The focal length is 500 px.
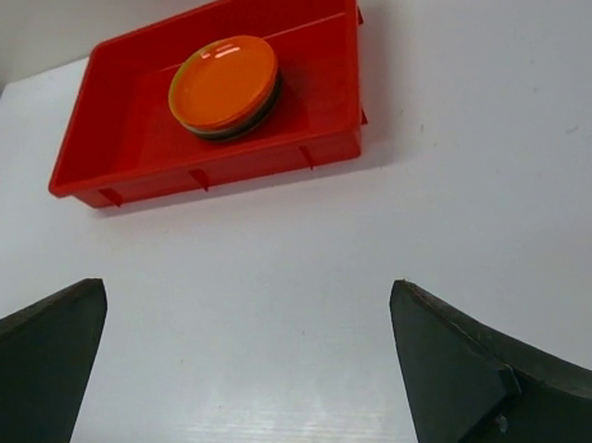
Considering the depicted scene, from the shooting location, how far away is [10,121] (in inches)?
36.56

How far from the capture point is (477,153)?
0.542 m

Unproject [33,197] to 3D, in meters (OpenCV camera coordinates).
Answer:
(-0.429, -0.040, 0.791)

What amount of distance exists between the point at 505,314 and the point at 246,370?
25.8cm

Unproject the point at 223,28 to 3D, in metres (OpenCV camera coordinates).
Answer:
(-0.111, -0.291, 0.753)

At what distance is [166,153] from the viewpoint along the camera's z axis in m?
0.721

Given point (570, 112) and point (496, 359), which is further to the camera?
point (570, 112)

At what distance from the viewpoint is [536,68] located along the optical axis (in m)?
0.565

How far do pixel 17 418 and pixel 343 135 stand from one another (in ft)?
1.521

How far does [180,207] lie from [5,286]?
0.308 meters

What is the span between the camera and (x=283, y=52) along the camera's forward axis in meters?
0.726

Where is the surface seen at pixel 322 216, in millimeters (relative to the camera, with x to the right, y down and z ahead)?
(29, -6, 576)

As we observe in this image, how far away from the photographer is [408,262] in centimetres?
51.3

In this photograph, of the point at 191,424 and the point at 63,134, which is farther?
the point at 63,134

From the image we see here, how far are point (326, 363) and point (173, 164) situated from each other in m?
0.290

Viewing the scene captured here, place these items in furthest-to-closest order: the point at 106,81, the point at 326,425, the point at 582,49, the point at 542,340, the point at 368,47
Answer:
the point at 106,81, the point at 368,47, the point at 582,49, the point at 326,425, the point at 542,340

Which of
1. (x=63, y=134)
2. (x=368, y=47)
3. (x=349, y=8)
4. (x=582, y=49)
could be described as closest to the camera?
(x=582, y=49)

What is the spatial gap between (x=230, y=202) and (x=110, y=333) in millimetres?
222

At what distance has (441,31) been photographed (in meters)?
0.639

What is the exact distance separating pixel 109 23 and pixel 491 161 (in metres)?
0.694

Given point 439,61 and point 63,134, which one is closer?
point 439,61

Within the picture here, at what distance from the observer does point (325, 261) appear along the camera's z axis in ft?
1.795

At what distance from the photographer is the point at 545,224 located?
48.3 cm
